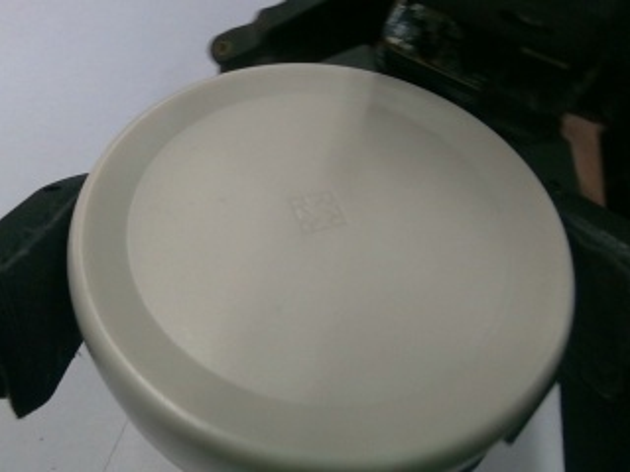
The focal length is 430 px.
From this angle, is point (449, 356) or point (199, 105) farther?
point (199, 105)

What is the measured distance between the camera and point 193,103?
0.086m

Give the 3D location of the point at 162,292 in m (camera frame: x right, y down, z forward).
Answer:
(-0.024, 0.009, 0.064)

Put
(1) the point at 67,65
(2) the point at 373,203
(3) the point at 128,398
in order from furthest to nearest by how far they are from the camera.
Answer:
(1) the point at 67,65
(2) the point at 373,203
(3) the point at 128,398

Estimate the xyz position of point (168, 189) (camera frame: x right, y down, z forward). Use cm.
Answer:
(-2.7, -0.8, 7.5)

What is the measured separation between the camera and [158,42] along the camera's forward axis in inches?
13.36

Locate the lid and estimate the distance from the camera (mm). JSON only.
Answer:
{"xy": [321, 266], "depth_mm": 70}

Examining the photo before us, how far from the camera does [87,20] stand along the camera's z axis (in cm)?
34.4

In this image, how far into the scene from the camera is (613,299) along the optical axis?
7.3 centimetres

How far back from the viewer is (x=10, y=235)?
70 mm

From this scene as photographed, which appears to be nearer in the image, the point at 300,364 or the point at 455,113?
the point at 300,364

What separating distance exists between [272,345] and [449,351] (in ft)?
0.085

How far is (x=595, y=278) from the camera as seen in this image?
0.076m

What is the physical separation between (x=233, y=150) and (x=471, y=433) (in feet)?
0.198

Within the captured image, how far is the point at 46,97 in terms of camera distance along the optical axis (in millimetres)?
292

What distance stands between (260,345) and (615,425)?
5.9 cm

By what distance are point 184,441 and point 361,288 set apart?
1.34 inches

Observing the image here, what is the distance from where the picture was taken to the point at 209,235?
71mm
